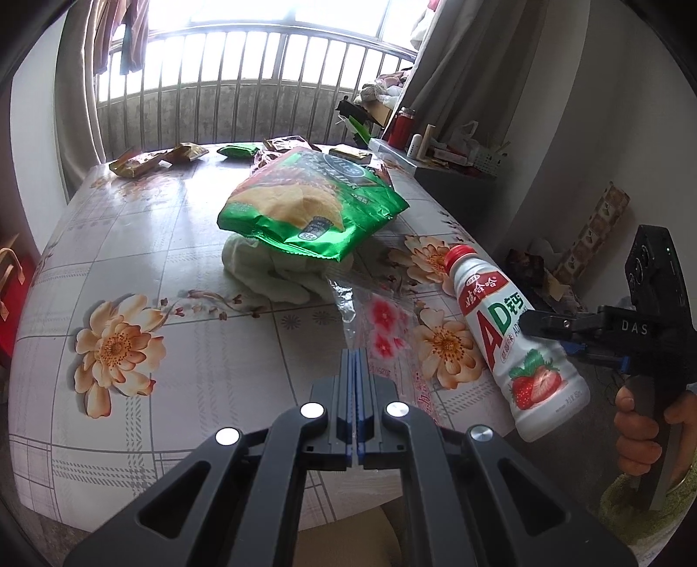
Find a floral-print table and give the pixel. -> [144, 244]
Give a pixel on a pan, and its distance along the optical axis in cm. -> No pan visible
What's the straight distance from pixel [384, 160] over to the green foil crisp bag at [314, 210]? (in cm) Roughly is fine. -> 44 cm
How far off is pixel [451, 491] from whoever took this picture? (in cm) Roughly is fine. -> 5 cm
